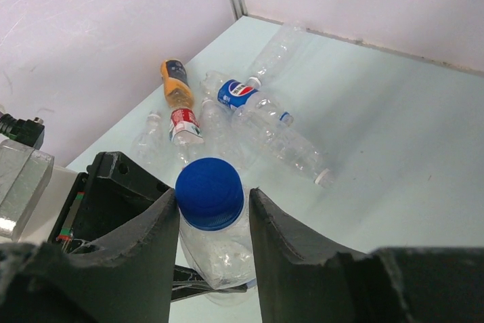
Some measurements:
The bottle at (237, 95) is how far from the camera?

about 60.0cm

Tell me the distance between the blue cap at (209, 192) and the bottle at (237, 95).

about 50.4cm

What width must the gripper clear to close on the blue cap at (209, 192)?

about 2.8cm

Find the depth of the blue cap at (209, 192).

about 12.0cm

